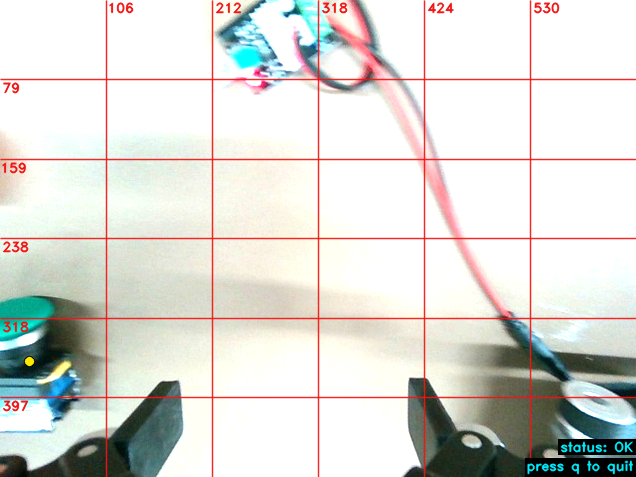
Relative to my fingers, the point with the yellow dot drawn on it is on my left.
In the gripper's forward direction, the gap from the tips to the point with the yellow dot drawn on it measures 0.060 m.
